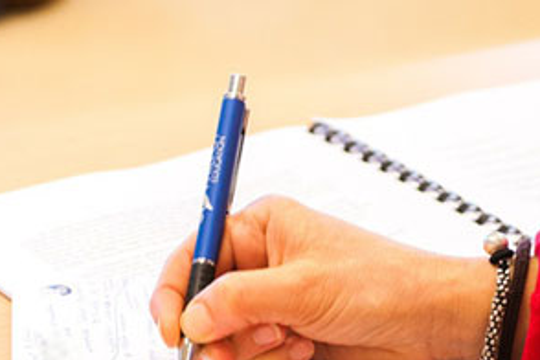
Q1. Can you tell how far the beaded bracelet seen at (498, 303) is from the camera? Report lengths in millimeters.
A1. ~821 mm

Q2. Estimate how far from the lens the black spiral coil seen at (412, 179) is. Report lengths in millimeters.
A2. ~953 mm

